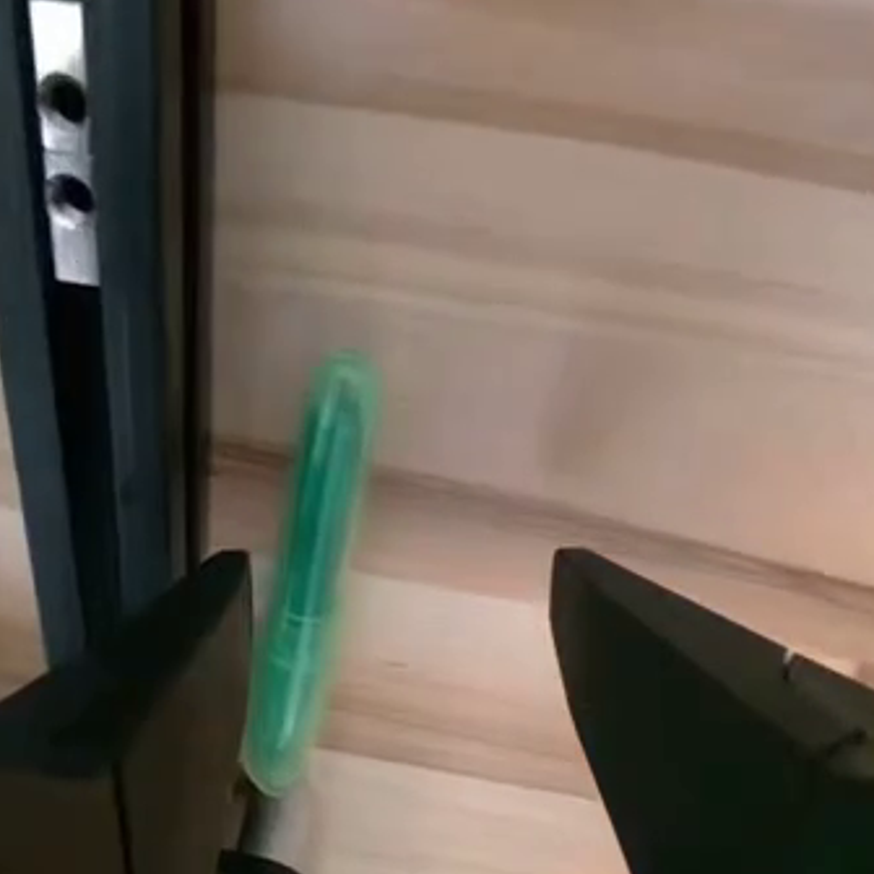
Which way the dark frame rail seen at (102, 336) moves to reach the green marker seen at (303, 576), left or right in the image: right.
The way the dark frame rail seen at (102, 336) must go, vertically in the frame, to land at the green marker seen at (303, 576) is down.
